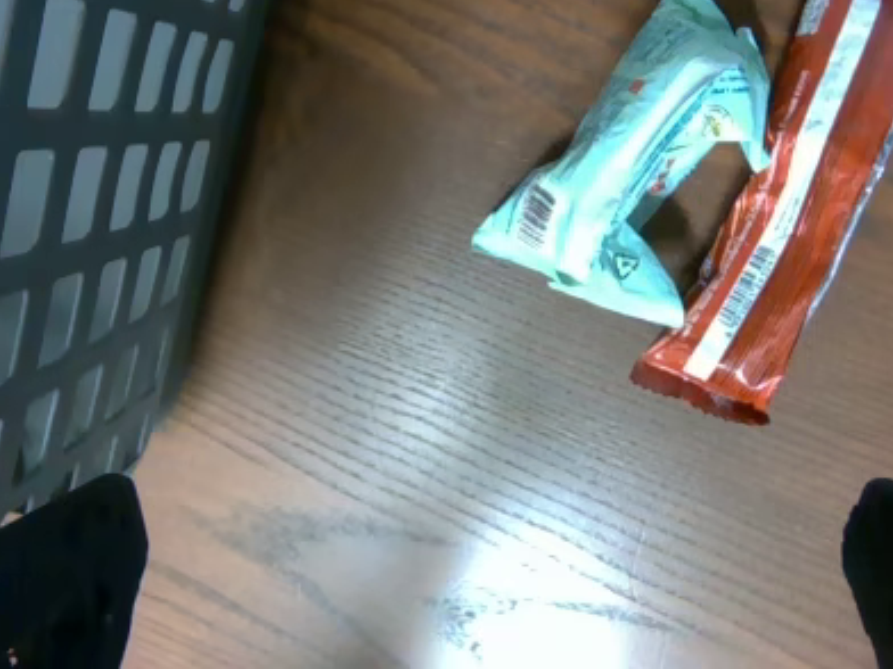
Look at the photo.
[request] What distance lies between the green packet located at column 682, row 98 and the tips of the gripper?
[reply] The green packet located at column 682, row 98 sits 17.9 centimetres from the gripper's fingertips.
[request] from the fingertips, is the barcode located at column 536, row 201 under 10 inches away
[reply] Yes
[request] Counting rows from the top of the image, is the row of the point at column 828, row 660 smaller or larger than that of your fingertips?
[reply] The row number is larger for the point at column 828, row 660.
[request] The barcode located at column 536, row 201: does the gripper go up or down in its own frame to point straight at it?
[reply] In the gripper's frame, pointing straight at the barcode located at column 536, row 201 requires the gripper to move down.
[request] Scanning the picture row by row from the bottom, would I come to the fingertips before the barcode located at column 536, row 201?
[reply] Yes.
